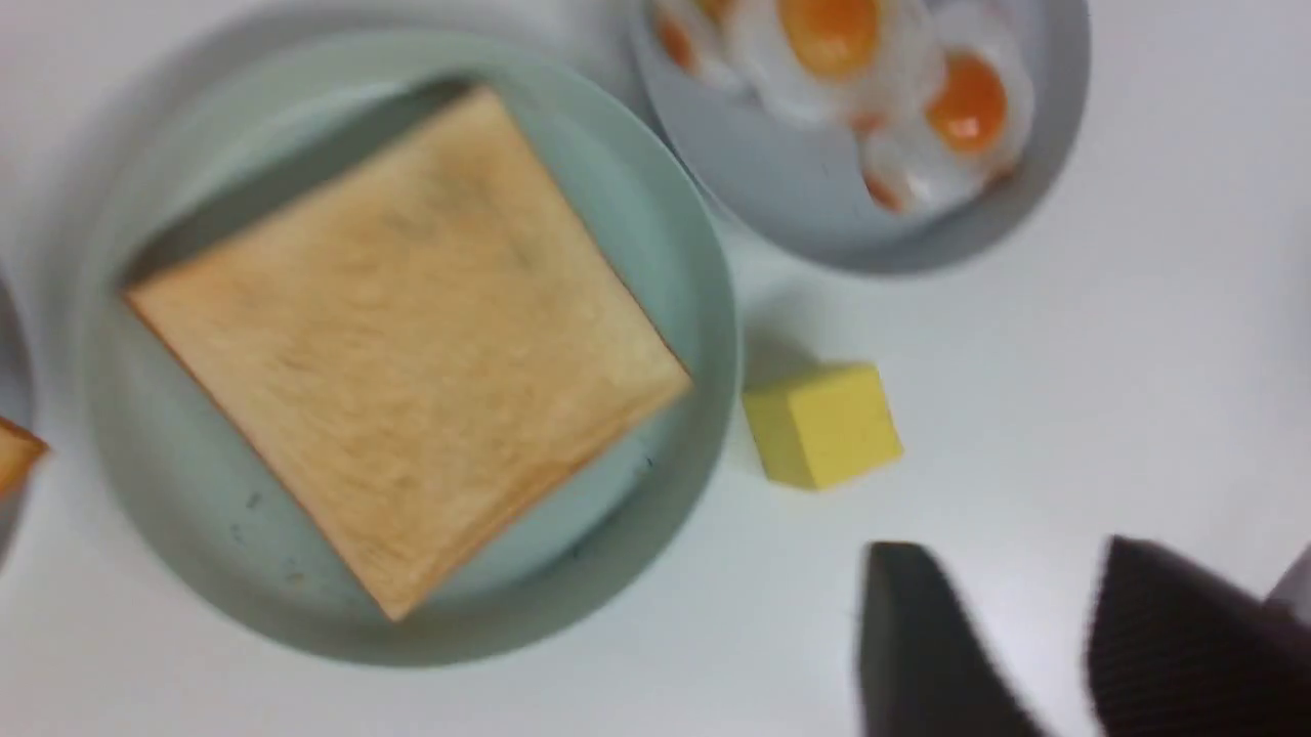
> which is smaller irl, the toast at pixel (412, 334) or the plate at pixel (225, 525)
toast
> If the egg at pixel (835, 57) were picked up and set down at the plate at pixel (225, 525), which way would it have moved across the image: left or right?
left
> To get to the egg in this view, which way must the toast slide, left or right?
right
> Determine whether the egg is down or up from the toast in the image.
up
